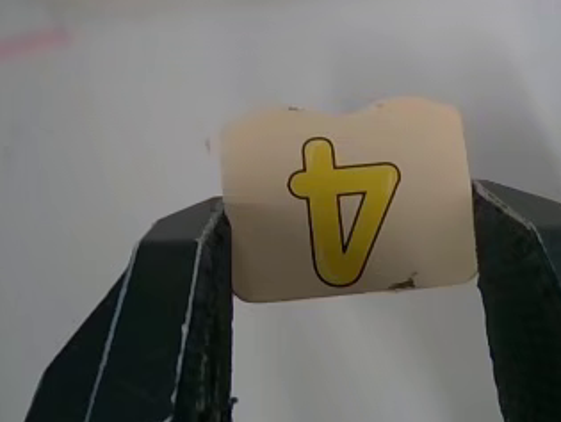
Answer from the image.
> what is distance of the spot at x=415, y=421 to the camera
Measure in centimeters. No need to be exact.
13 cm
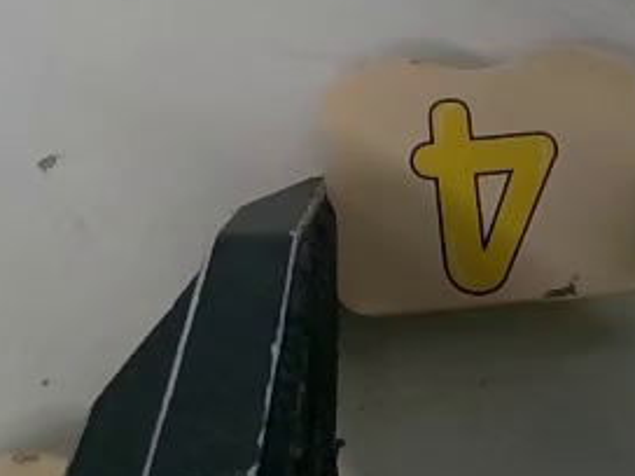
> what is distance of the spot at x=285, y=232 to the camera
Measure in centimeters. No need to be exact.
8 cm
